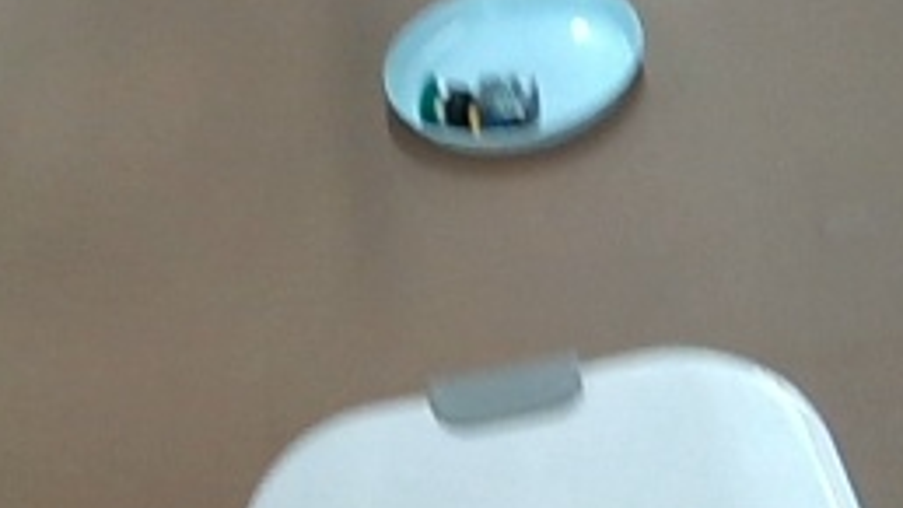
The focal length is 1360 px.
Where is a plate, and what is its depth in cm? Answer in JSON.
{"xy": [509, 64], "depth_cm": 96.3}
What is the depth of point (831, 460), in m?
0.509
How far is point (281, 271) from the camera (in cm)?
89.9
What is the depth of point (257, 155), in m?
0.997
